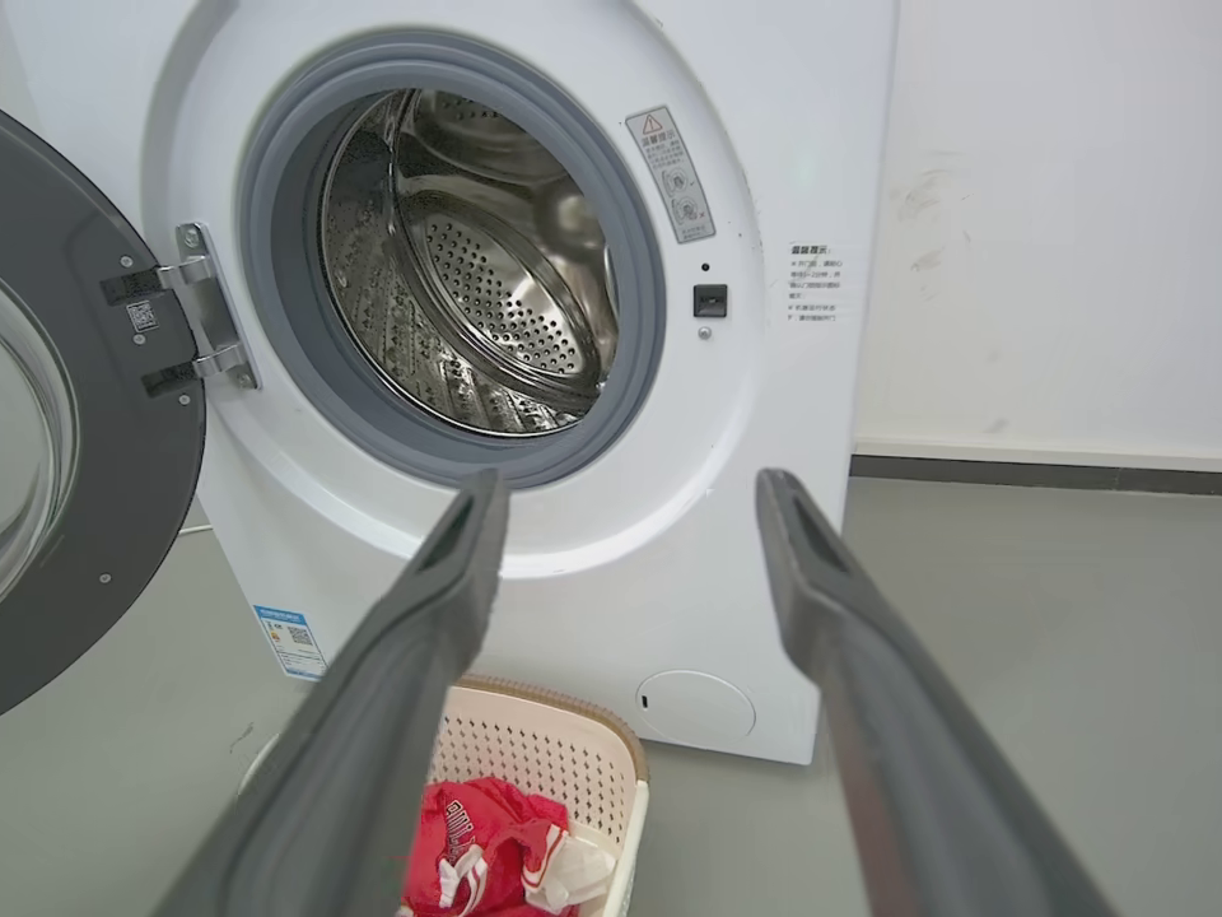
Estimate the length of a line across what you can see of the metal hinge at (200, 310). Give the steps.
True size ≈ 11.2 cm
Opposite edges: (175, 239), (222, 373)
Size in the image = sqrt((222 - 175)^2 + (373 - 239)^2) = 142 px
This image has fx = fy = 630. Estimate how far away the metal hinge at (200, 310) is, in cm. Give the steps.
Distance from the camera = focal length * true size / size in the image = 630 * 11.2 / 142 = 49.7 cm
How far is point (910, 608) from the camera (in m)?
0.819
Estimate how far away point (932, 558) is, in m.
0.901
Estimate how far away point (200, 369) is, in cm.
51.8
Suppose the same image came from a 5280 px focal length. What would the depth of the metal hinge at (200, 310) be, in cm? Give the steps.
Distance from the camera = focal length * true size / size in the image = 5280 * 11.2 / 142 = 416.5 cm
